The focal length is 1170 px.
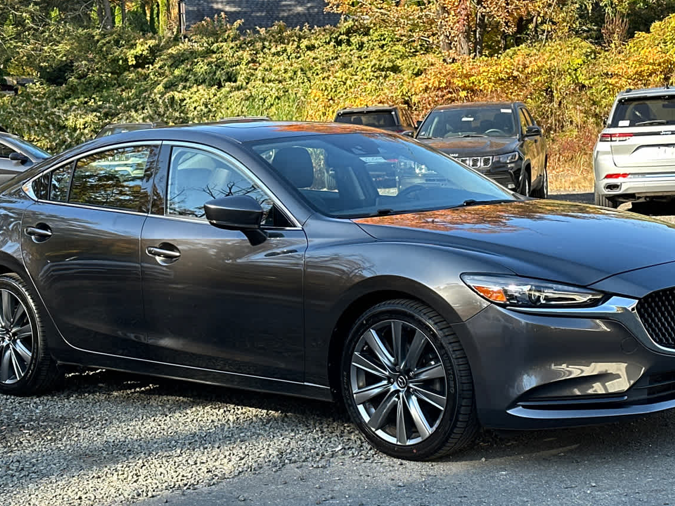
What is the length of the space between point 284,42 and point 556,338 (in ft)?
129

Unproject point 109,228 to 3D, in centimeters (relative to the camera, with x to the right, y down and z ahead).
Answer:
(-128, -14, 663)

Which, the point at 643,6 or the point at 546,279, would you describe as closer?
the point at 546,279

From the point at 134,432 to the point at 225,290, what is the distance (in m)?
0.94

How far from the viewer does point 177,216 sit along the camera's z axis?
6.40 metres

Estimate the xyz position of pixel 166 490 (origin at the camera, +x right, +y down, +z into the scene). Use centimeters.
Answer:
(-76, 106, 521)

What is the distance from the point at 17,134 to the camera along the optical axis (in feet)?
133

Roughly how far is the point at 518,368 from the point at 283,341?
1306mm

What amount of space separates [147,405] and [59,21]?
156 ft

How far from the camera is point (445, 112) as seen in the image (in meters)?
19.4

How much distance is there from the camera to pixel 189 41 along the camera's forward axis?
1773 inches

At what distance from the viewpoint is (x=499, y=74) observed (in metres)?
27.7

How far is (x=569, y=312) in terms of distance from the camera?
5.05 metres

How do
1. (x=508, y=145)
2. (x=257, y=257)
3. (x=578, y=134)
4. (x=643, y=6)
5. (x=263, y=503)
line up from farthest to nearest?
(x=643, y=6) > (x=578, y=134) > (x=508, y=145) > (x=257, y=257) > (x=263, y=503)

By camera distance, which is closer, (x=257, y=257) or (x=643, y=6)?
(x=257, y=257)

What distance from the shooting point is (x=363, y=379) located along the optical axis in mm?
5591

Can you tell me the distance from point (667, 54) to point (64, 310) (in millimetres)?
23714

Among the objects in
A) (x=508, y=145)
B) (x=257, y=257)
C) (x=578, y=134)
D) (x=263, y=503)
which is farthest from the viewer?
(x=578, y=134)

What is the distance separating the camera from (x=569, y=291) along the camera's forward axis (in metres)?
5.07

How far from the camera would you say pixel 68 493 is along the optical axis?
5.23 meters

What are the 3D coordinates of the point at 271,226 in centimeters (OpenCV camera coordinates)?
(-34, -13, 600)

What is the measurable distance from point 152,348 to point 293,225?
1140mm

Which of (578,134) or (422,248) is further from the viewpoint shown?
(578,134)
